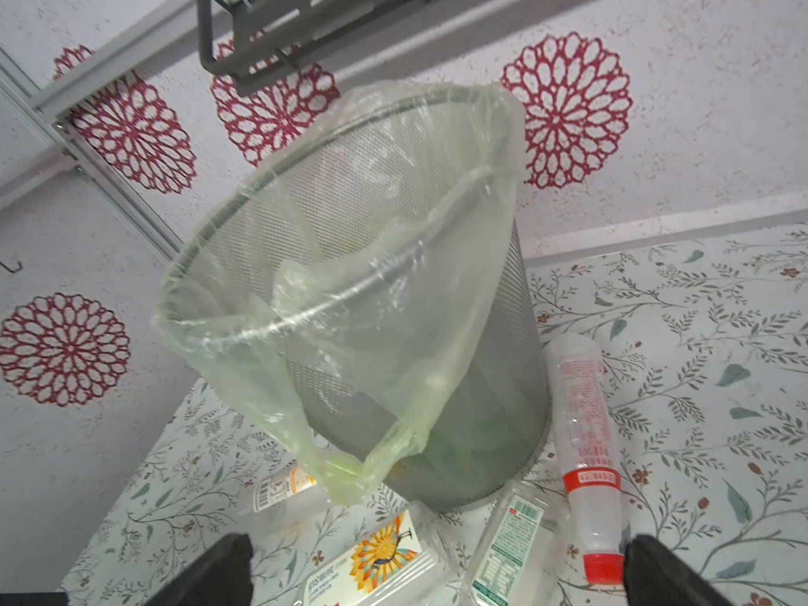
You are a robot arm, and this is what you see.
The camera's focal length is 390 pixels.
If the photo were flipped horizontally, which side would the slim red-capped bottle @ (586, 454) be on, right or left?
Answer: Left
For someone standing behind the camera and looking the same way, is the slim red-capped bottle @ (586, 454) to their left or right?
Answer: Right
